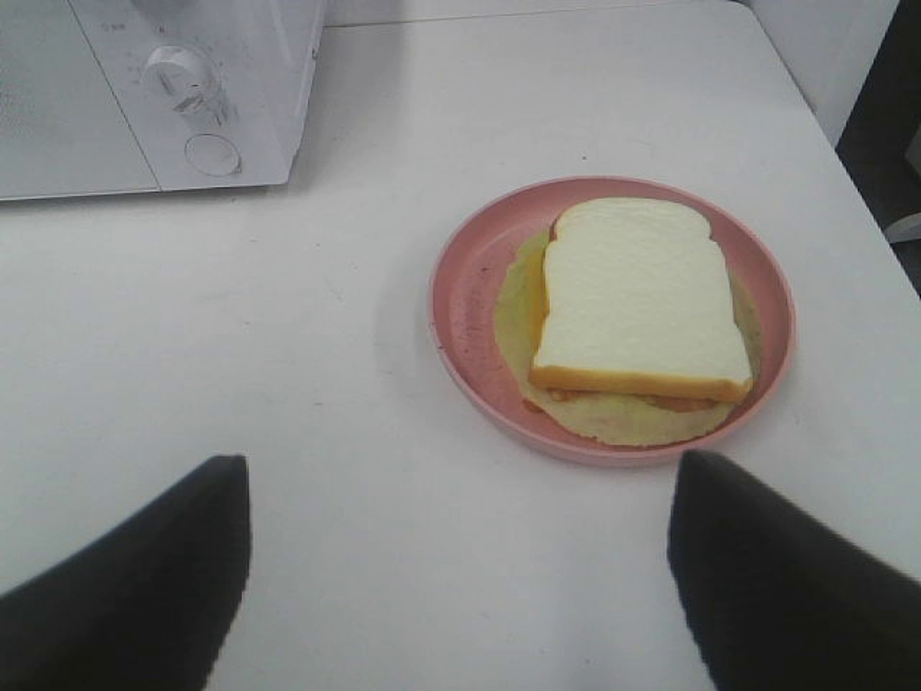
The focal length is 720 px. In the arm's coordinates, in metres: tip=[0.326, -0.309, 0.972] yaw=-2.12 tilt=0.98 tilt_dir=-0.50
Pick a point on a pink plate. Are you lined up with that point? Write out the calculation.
Pink plate: pixel (461, 310)
Going straight down, the gripper lands: below the image
Error right in the image ≈ -0.009 m
Error up in the image ≈ 0.215 m
Image right, in the arm's axes = (cos(yaw), sin(yaw)) = (cos(-2.12), sin(-2.12)) = (-0.522, -0.853)
Image up, in the arm's axes = (-sin(yaw), cos(yaw)) = (0.853, -0.522)
Move = error right × image right + error up × image up = -0.009 × (-0.522, -0.853) + 0.215 × (0.853, -0.522) = (0.188, -0.105) m
New position = tip + move = (0.326, -0.309) + (0.188, -0.105) = (0.514, -0.414) m
Length of the move = √(0.188² + (-0.105)²) = 0.215 m
Lined up (within 0.02 m)? 0.215 ≥ 0.02, so no
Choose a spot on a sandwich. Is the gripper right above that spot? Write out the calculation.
Sandwich: pixel (639, 297)
Going straight down, the gripper lands: below the image
Error right in the image ≈ 0.090 m
Error up in the image ≈ 0.189 m
Image right, in the arm's axes = (cos(yaw), sin(yaw)) = (cos(-2.12), sin(-2.12)) = (-0.522, -0.853)
Image up, in the arm's axes = (-sin(yaw), cos(yaw)) = (0.853, -0.522)
Move = error right × image right + error up × image up = 0.090 × (-0.522, -0.853) + 0.189 × (0.853, -0.522) = (0.114, -0.175) m
New position = tip + move = (0.326, -0.309) + (0.114, -0.175) = (0.440, -0.484) m
Length of the move = √(0.114² + (-0.175)²) = 0.209 m
Lined up (within 0.02 m)? 0.209 ≥ 0.02, so no
